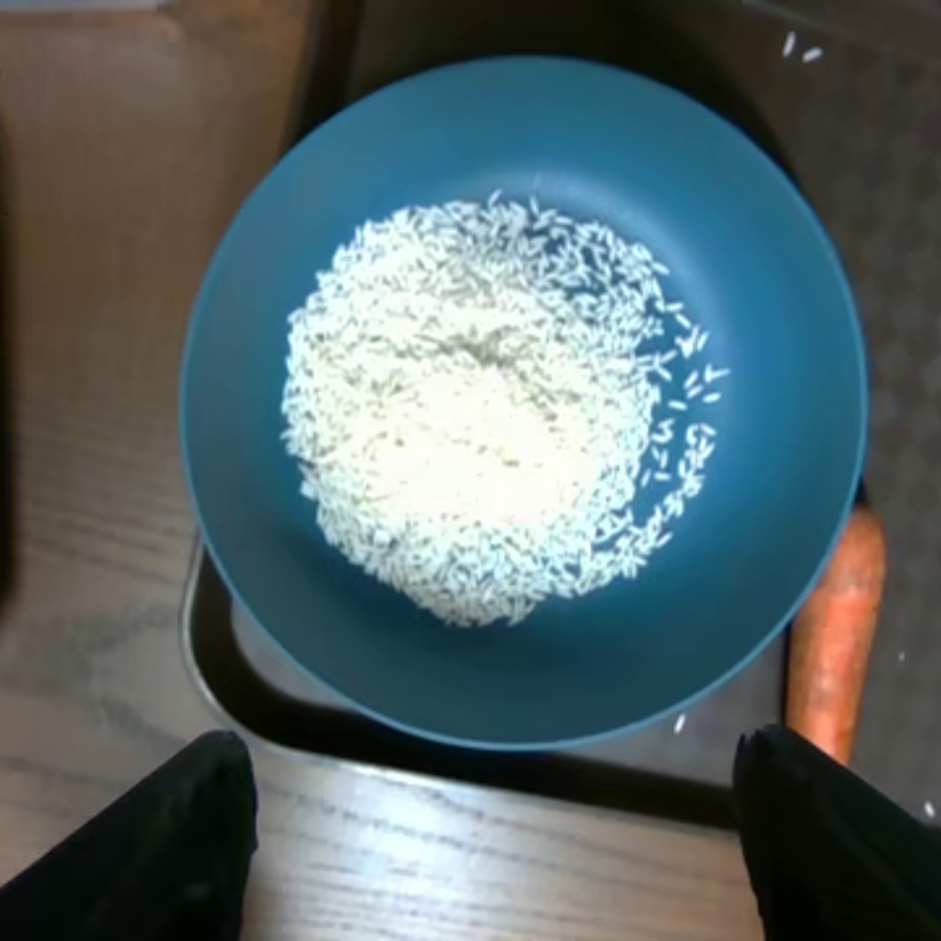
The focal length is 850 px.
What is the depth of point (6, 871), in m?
0.307
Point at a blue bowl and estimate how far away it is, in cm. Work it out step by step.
Position in the image: (563, 132)
Edge pixels: (522, 58), (522, 746)
Size in the image = 746 − 58 = 688 px
True size ≈ 20.7 cm
Distance = focal length × true size / size in the image = 850 × 20.7 / 688 = 25.6 cm
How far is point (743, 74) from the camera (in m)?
0.284
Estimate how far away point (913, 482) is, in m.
0.312
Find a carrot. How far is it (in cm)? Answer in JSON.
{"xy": [842, 605], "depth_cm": 29.2}
